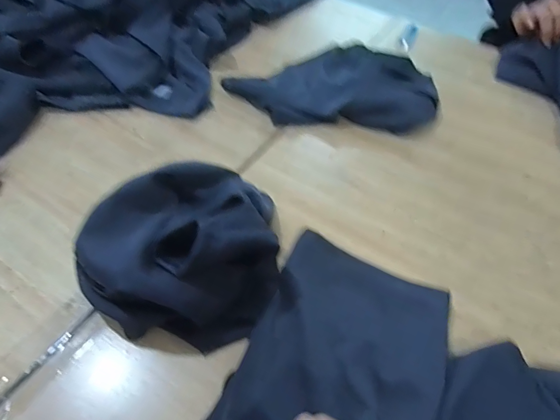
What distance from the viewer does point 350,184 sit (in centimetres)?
61.7

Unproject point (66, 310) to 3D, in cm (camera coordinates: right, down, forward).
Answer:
(-25.0, 11.7, 44.4)

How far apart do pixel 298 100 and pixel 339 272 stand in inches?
13.48

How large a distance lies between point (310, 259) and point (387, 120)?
0.33 metres

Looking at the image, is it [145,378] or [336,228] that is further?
[336,228]

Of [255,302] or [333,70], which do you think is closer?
[255,302]

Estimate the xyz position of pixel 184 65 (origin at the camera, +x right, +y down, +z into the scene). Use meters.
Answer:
(-0.186, -0.283, 0.742)

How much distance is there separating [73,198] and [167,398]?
1.053ft

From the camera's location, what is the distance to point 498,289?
1.674 feet

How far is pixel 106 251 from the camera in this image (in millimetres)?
399

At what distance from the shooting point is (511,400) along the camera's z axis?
1.287 ft

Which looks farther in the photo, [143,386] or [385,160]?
[385,160]

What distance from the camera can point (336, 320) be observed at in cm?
44.5

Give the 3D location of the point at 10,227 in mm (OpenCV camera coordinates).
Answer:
(-362, 24, 512)

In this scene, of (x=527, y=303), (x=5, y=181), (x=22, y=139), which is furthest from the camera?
(x=22, y=139)

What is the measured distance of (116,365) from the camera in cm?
41.2

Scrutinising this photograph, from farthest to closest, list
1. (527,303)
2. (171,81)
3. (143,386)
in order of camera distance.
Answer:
(171,81)
(527,303)
(143,386)

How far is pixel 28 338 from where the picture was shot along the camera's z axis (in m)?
0.42

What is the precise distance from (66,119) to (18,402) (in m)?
0.45

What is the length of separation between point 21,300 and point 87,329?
9.0 cm

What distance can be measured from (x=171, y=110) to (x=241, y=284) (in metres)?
0.38

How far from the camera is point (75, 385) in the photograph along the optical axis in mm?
398

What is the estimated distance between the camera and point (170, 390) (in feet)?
1.30
